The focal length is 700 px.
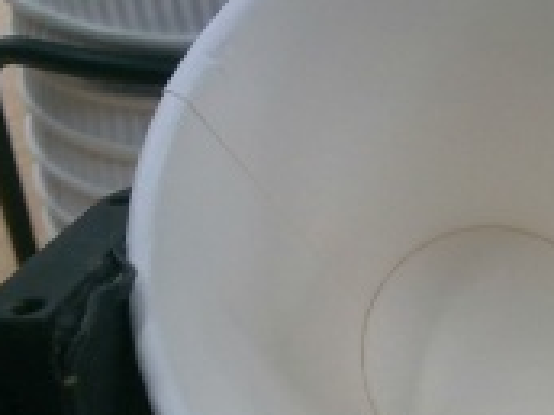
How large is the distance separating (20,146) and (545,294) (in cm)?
28.5

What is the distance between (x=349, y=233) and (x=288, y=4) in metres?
0.043

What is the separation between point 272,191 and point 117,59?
0.231 feet

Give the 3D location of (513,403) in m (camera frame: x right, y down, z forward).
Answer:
(0.042, 0.036, 0.120)

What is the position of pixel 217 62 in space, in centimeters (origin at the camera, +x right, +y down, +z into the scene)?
(-0.7, -1.8, 9.3)

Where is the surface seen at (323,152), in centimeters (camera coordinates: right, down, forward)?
(0.7, -0.8, 10.8)

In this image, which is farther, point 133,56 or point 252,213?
point 133,56

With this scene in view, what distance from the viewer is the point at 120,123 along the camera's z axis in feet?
0.579

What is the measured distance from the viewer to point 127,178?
0.609 feet

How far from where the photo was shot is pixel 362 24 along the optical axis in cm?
9.9

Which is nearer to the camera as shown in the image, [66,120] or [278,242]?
[278,242]

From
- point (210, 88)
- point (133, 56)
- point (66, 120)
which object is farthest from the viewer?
point (66, 120)

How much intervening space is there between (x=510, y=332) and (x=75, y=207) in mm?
122

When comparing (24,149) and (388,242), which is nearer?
(388,242)

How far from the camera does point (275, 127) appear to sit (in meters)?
0.102

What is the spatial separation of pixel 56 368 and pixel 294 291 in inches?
1.83

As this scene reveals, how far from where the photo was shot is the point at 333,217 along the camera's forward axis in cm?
11.7

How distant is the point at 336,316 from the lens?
12.5 cm

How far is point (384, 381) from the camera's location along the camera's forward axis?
0.128 m

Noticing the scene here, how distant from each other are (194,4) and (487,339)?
94 mm

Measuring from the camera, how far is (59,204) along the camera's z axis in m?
0.204

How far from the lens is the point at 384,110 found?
10.8 cm

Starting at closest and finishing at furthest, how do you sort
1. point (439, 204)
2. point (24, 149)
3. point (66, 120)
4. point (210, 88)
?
point (210, 88) → point (439, 204) → point (66, 120) → point (24, 149)
